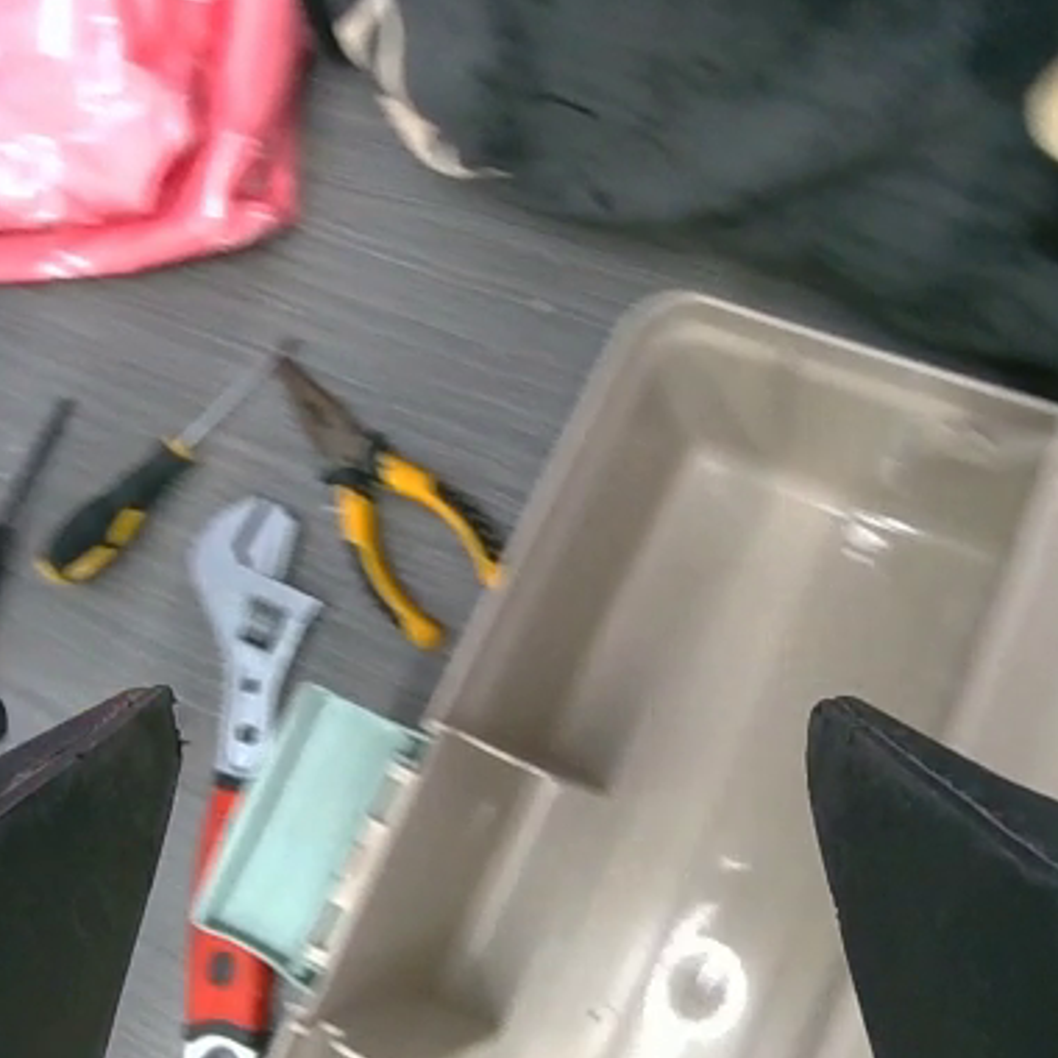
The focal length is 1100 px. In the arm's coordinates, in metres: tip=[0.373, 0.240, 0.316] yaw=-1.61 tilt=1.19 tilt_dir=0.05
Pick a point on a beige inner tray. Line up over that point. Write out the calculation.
Beige inner tray: at (583, 1031)
Where the gripper would land: (674, 854)
Error right in the picture ≈ -0.038 m
Error up in the picture ≈ -0.065 m
Picture right, in the arm's axes = (cos(yaw), sin(yaw)) = (cos(-1.61), sin(-1.61)) = (-0.039, -0.999)
Picture up, in the arm's axes = (-sin(yaw), cos(yaw)) = (0.999, -0.039)
Move = error right × picture right + error up × picture up = -0.038 × (-0.039, -0.999) + (-0.065) × (0.999, -0.039) = (-0.063, 0.040) m
Goal = tip + move = (0.373, 0.240) + (-0.063, 0.040) = (0.310, 0.280) m
Length of the move = √((-0.063)² + 0.040²) = 0.075 m
Lined up to begin with (within 0.02 m)? 0.075 ≥ 0.02, so no
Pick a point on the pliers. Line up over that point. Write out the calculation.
Pliers: at (366, 463)
Where the gripper would land: (674, 854)
Error right in the picture ≈ -0.125 m
Error up in the picture ≈ 0.168 m
Picture right, in the arm's axes = (cos(yaw), sin(yaw)) = (cos(-1.61), sin(-1.61)) = (-0.039, -0.999)
Picture up, in the arm's axes = (-sin(yaw), cos(yaw)) = (0.999, -0.039)
Move = error right × picture right + error up × picture up = -0.125 × (-0.039, -0.999) + 0.168 × (0.999, -0.039) = (0.173, 0.118) m
Goal = tip + move = (0.373, 0.240) + (0.173, 0.118) = (0.546, 0.358) m
Length of the move = √(0.173² + 0.118²) = 0.209 m
Lined up to begin with (within 0.02 m)? 0.209 ≥ 0.02, so no
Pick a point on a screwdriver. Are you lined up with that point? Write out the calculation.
Screwdriver: at (101, 530)
Where the gripper would land: (674, 854)
Error right in the picture ≈ -0.250 m
Error up in the picture ≈ 0.146 m
Picture right, in the arm's axes = (cos(yaw), sin(yaw)) = (cos(-1.61), sin(-1.61)) = (-0.039, -0.999)
Picture up, in the arm's axes = (-sin(yaw), cos(yaw)) = (0.999, -0.039)
Move = error right × picture right + error up × picture up = -0.250 × (-0.039, -0.999) + 0.146 × (0.999, -0.039) = (0.156, 0.244) m
Goal = tip + move = (0.373, 0.240) + (0.156, 0.244) = (0.529, 0.484) m
Length of the move = √(0.156² + 0.244²) = 0.290 m
Lined up (within 0.02 m)? 0.290 ≥ 0.02, so no
